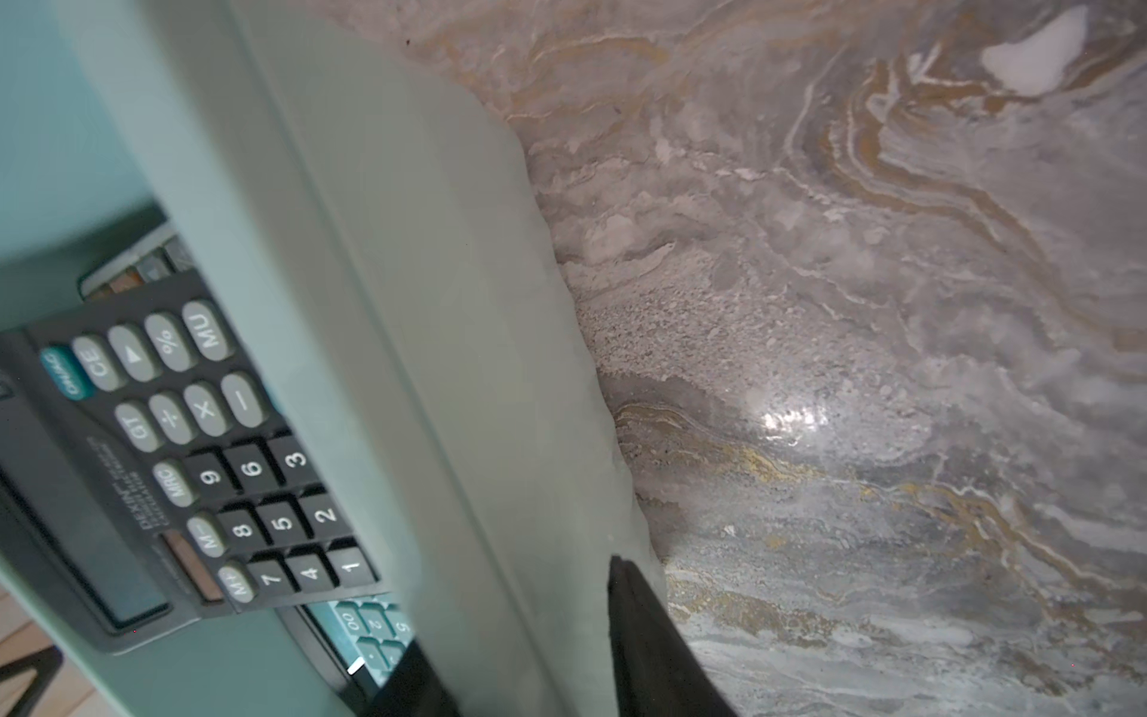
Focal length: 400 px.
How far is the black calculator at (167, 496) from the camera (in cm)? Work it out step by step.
True size: about 12.1 cm
Endpoints: (97, 301), (211, 617)
Size in the image = sqrt((211 - 97)^2 + (617 - 301)^2) = 336 px
Depth = focal length * true size / size in the image = 400 * 12.1 / 336 = 14.4 cm
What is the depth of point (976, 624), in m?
0.184
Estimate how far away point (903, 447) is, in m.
0.166
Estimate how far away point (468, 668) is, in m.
0.060
